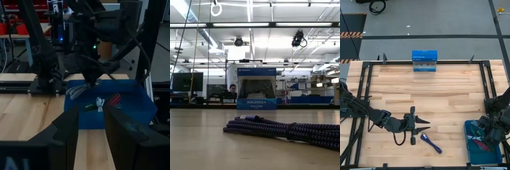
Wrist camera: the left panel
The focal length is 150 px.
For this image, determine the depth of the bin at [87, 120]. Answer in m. 0.418m
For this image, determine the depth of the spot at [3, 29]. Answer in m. 1.849m
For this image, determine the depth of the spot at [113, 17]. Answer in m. 0.351m
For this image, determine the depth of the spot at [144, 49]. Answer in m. 0.508m
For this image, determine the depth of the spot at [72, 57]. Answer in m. 0.407m
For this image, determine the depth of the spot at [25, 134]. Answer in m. 0.413m
